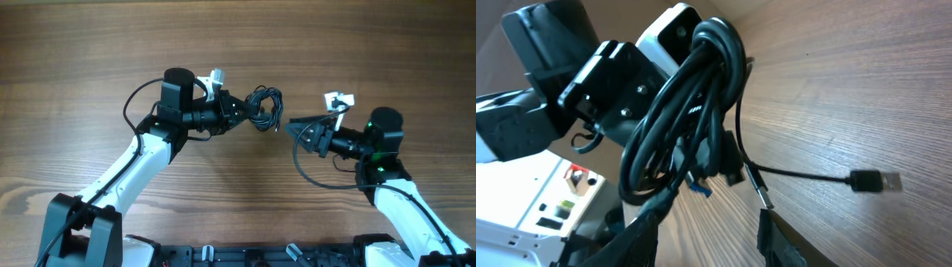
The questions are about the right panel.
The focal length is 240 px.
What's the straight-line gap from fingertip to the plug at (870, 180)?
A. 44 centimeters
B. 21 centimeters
B. 21 centimeters
